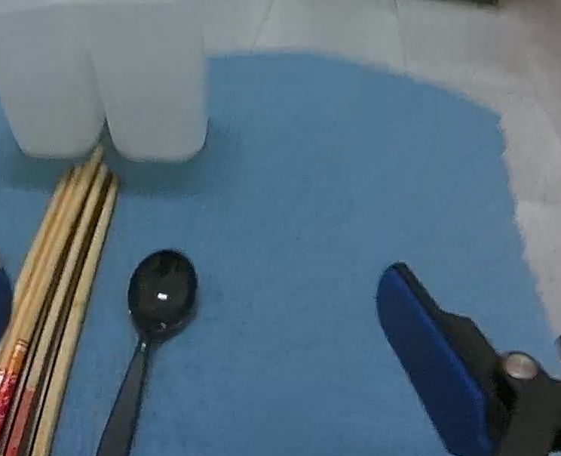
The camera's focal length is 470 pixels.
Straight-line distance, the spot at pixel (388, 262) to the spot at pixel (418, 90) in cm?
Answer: 19.0 cm.
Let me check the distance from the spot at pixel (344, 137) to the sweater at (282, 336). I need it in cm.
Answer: No sweater visible.
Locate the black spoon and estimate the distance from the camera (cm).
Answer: (148, 343), 20.8 cm
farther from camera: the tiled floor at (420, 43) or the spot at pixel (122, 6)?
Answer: The tiled floor at (420, 43).
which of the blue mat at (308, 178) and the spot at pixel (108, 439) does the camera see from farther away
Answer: The blue mat at (308, 178).
